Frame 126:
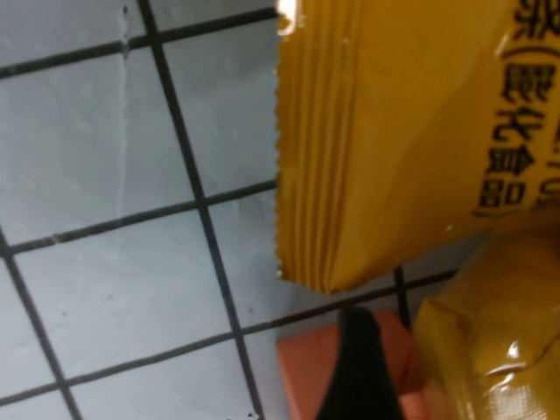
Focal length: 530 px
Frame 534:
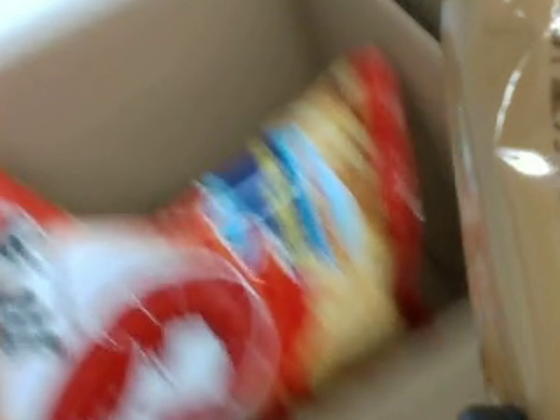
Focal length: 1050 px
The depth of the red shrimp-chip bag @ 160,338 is 35 cm.
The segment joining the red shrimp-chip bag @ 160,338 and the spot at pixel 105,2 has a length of 14 cm.
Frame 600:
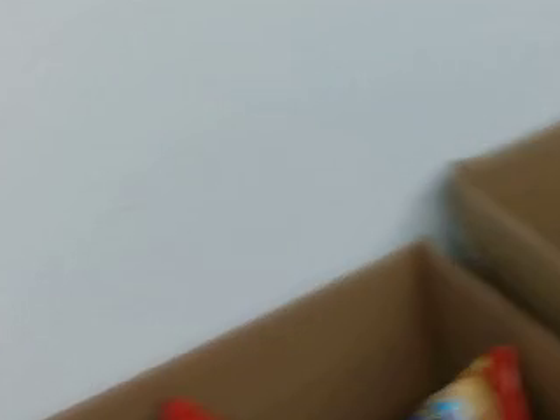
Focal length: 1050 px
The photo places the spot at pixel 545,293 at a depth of 51 cm.
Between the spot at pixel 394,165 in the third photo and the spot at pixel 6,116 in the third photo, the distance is 21 cm.
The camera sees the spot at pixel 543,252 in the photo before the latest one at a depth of 11 cm.
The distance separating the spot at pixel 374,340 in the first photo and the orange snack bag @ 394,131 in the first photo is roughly 4 cm.
